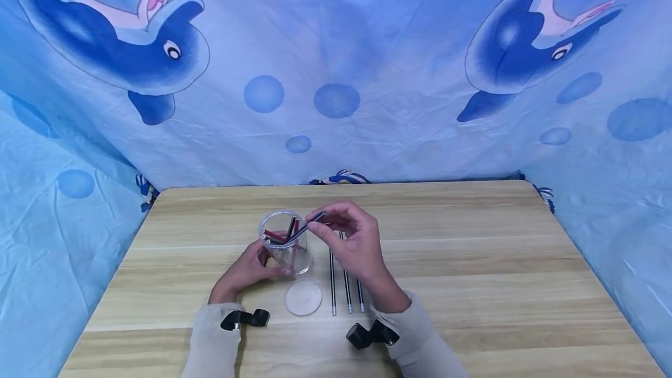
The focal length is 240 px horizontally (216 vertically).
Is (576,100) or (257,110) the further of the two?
(576,100)

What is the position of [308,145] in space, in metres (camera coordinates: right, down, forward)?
(-0.075, -0.109, 0.552)

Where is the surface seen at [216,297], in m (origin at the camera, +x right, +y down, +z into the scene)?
(-0.211, 0.205, 0.412)

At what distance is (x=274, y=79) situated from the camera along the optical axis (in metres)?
0.43

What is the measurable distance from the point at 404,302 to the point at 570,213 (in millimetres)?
537

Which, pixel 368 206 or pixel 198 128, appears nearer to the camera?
pixel 198 128

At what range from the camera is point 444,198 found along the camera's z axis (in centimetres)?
63.7

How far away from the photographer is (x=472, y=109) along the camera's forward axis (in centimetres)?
49.0

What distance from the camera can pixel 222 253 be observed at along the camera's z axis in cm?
53.6

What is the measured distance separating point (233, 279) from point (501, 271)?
535 mm

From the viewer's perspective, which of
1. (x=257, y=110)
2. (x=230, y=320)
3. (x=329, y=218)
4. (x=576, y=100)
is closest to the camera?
(x=329, y=218)

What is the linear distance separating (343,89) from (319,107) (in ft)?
0.20

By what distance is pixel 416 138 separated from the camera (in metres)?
0.55

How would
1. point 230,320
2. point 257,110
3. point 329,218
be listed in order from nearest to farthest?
point 329,218 → point 230,320 → point 257,110

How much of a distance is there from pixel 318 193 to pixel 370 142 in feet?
0.69

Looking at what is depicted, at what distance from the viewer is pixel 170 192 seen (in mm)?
650

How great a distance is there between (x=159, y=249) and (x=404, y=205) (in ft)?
1.90

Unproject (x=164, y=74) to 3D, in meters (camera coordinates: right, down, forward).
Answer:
(-0.285, -0.203, 0.392)

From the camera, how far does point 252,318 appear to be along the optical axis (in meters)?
0.42

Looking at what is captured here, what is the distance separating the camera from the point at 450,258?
1.751 feet

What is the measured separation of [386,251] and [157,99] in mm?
549

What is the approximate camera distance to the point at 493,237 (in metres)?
0.56

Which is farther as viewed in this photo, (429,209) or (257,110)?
(429,209)
